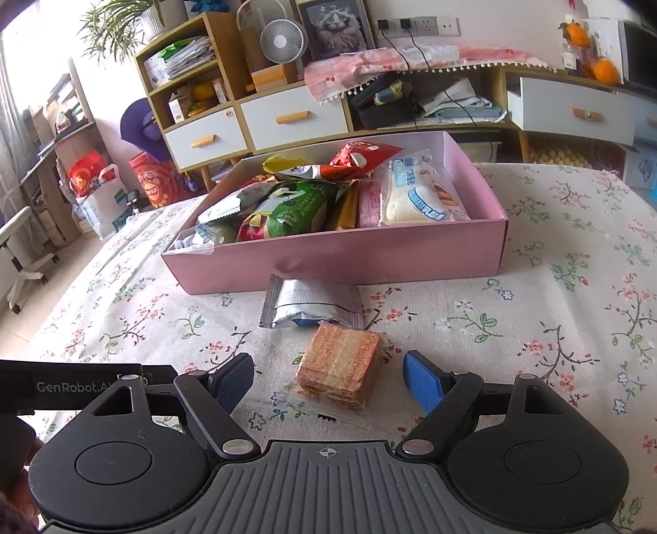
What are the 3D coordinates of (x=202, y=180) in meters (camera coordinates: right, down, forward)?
(-0.580, -0.467, 1.260)

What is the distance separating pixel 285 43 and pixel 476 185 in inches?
41.13

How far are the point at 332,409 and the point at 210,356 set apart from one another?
0.302 ft

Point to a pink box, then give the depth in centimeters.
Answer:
[341,255], 19.5 centimeters

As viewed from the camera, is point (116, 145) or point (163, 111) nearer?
point (163, 111)

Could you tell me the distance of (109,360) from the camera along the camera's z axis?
206 millimetres

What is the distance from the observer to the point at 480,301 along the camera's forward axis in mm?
178

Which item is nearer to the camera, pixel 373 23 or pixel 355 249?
pixel 355 249

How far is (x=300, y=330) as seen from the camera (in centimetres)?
19.3

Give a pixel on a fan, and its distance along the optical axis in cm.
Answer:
[283, 41], 84.0 cm

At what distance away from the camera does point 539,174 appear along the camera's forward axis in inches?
10.96

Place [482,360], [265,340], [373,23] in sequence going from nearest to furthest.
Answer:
[482,360] → [265,340] → [373,23]

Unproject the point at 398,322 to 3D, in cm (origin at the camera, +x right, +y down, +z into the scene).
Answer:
(4.2, 2.4, 18.2)

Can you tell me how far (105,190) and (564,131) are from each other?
206.5 cm

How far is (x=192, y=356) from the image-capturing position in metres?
0.19

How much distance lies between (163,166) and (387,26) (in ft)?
3.81

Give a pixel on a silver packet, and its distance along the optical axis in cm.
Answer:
(312, 302), 19.0 cm

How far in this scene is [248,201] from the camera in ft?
0.77

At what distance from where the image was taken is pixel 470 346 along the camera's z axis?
0.514 ft

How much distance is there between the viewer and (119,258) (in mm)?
352
